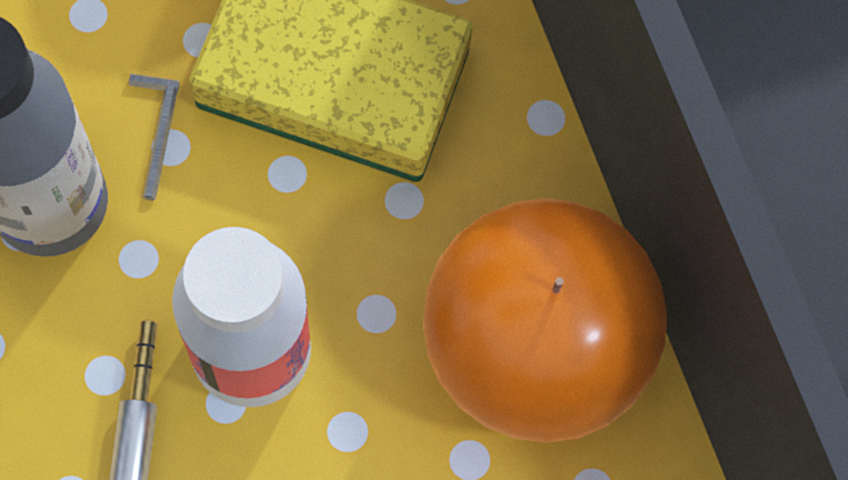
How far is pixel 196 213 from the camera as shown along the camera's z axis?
0.650 meters

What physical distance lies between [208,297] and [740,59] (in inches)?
9.45

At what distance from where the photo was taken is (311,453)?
24.63 inches

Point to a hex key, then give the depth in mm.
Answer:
[162,127], 655 mm

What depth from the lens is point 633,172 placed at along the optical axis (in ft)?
2.020

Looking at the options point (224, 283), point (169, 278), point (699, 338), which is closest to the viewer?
point (224, 283)

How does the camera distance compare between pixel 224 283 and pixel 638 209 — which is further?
pixel 638 209

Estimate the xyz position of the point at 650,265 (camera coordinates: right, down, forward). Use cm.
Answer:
(7.5, 0.8, 59.3)

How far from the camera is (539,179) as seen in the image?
0.658 m

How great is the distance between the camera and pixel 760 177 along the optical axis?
65.8 centimetres

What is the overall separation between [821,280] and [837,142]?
0.054 metres

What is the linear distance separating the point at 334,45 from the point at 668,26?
143 millimetres

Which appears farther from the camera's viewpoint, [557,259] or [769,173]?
[769,173]

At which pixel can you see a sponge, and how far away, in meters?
(336,75), 0.640 meters

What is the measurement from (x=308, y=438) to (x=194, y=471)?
41mm

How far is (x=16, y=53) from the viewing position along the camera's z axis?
526 millimetres

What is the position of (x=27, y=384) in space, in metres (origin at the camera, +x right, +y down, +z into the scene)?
(-0.139, 0.051, 0.629)

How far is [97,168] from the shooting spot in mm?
625

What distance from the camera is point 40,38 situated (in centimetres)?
66.8
